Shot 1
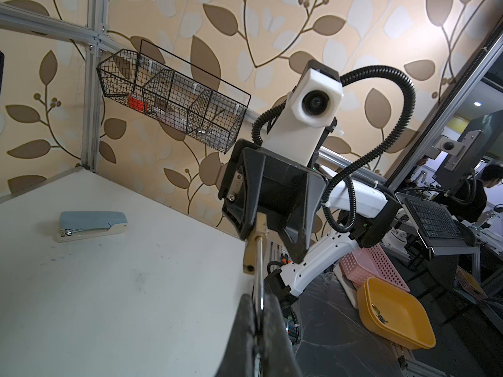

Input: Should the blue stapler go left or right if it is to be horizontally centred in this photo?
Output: right
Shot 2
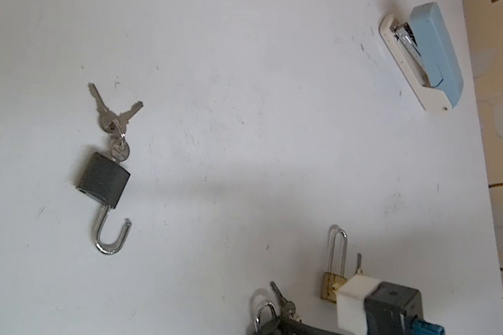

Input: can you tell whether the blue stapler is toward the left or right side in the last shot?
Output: right
